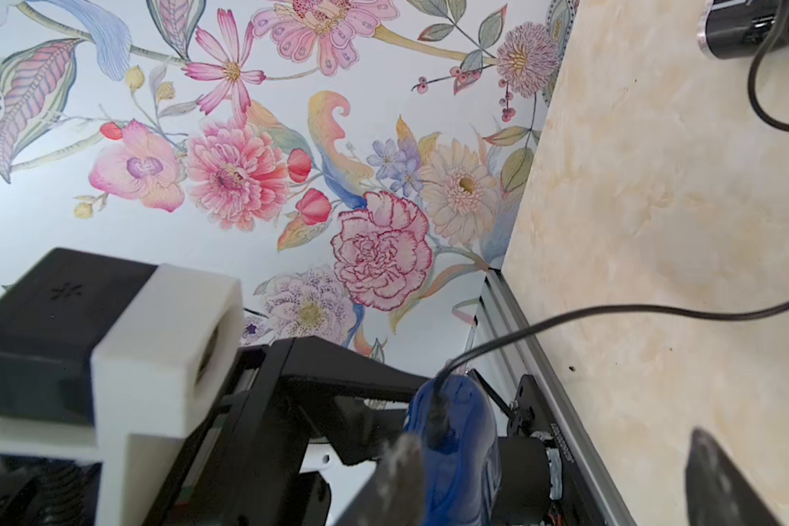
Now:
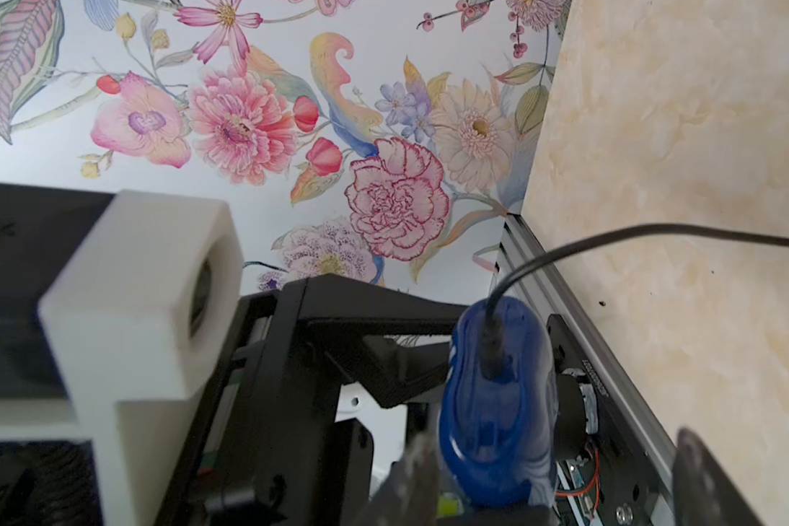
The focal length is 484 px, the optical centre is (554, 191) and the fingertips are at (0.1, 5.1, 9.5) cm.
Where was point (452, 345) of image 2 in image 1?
[408, 413]
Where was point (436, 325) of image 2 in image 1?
[399, 392]
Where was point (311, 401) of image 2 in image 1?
[281, 451]
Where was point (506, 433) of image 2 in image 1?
[438, 500]
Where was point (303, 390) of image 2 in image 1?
[276, 440]
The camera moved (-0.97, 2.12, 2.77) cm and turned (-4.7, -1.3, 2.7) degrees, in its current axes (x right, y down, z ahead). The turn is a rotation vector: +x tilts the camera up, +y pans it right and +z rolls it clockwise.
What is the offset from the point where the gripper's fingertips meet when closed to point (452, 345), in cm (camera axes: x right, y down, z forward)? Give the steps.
Match in image 1: (408, 413)
Lens distortion: small, but non-square pixels can throw off triangulation
Depth by eye ≈ 14.2 cm
Right of the camera ≈ -3.0 cm
Down from the camera ≈ 4.2 cm
Offset = (right, down, depth) - fingertips = (-3.0, 4.2, 14.2) - (0.1, 5.1, 9.5) = (-3.1, -0.9, 4.7) cm
If I closed now, would that point be between the fingertips? no
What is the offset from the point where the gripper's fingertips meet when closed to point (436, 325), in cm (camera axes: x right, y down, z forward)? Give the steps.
Match in image 1: (399, 392)
Lens distortion: small, but non-square pixels can throw off triangulation
Depth by eye ≈ 17.4 cm
Right of the camera ≈ -4.2 cm
Down from the camera ≈ 4.5 cm
Offset = (right, down, depth) - fingertips = (-4.2, 4.5, 17.4) - (0.1, 5.1, 9.5) = (-4.3, -0.6, 7.9) cm
If I closed now, would that point be between the fingertips? no
